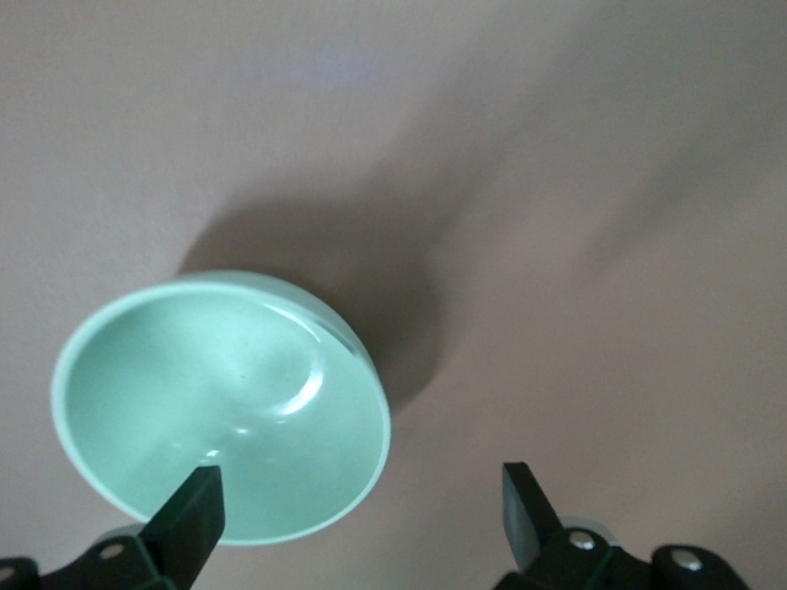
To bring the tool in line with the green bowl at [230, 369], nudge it left.
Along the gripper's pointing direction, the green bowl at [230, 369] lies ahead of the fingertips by 0.067 meters.
